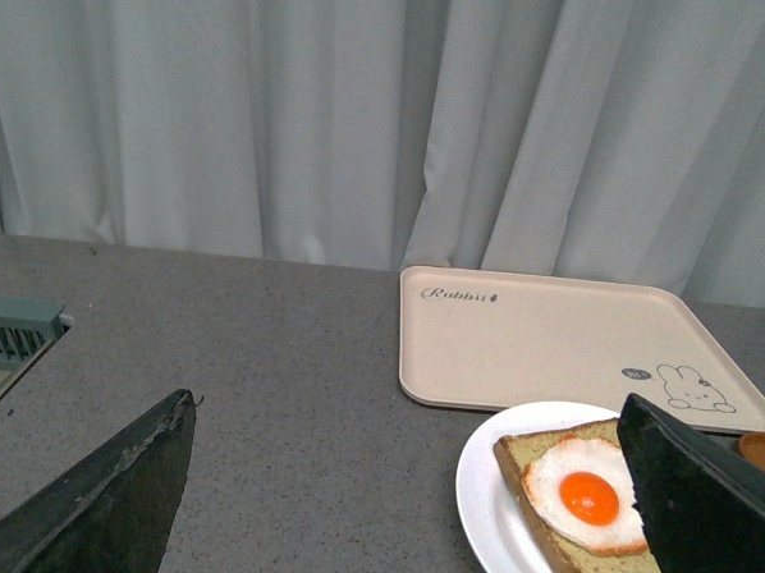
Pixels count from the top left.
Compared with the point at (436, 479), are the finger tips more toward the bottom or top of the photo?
top
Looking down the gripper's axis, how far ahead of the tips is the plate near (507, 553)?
14.4 cm
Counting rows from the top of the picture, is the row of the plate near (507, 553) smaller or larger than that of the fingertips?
larger
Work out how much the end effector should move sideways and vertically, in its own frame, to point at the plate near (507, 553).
right by 9.6 cm, down by 25.5 cm
